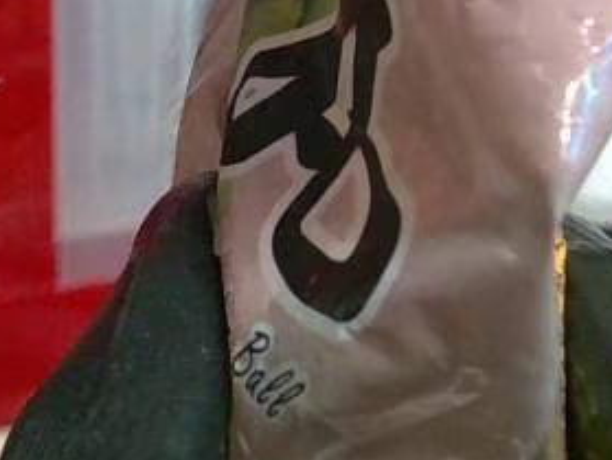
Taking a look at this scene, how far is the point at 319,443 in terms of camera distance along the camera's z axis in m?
0.065

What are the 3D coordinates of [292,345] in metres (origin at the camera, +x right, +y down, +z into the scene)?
(-0.001, 0.008, 0.065)

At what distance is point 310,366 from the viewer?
64mm

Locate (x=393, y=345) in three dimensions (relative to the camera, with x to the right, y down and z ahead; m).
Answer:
(0.006, 0.008, 0.063)

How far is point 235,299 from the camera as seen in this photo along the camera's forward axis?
0.069m

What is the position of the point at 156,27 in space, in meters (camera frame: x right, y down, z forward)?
(-0.060, -0.081, 0.350)

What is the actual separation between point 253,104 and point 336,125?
12 mm

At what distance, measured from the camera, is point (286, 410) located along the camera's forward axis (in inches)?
2.56

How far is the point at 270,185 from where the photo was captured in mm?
70

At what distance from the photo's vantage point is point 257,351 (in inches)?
2.60

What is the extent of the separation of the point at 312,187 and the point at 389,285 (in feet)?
0.033

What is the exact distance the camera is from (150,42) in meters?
0.348

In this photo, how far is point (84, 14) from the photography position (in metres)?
0.319

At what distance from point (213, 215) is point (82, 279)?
0.272m

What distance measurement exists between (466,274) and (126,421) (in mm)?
24

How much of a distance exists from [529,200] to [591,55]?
0.010 meters

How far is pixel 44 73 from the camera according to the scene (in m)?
0.314
